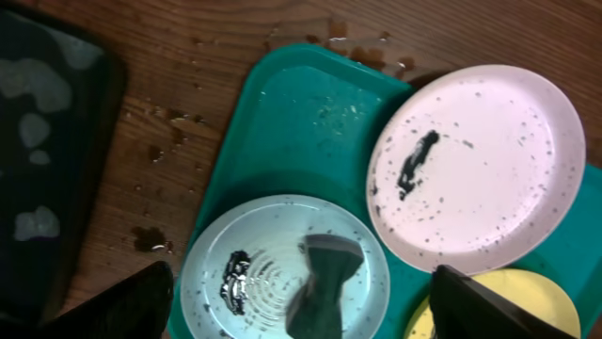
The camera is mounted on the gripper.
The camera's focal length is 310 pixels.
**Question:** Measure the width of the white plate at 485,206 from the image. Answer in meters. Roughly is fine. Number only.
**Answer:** 0.19

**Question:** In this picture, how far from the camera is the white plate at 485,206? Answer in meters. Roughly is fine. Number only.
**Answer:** 0.28

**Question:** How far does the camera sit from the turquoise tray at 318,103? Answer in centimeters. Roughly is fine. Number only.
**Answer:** 26

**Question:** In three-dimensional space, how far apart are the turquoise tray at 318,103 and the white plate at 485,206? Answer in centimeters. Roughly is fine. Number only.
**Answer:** 18

